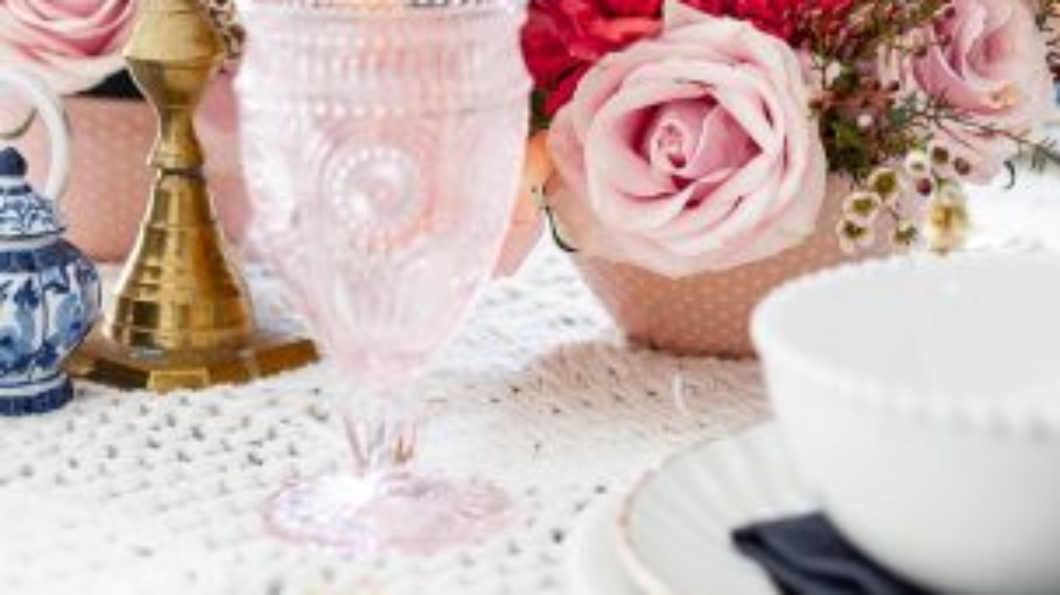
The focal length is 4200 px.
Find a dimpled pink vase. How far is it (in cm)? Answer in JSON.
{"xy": [715, 292], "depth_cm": 140.7}
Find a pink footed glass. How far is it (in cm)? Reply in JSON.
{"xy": [379, 211], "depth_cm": 124.1}
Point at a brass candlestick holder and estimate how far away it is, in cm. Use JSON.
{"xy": [173, 75], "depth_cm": 141.1}
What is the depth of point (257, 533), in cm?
124.2
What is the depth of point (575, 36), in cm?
135.6
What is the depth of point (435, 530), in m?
1.24
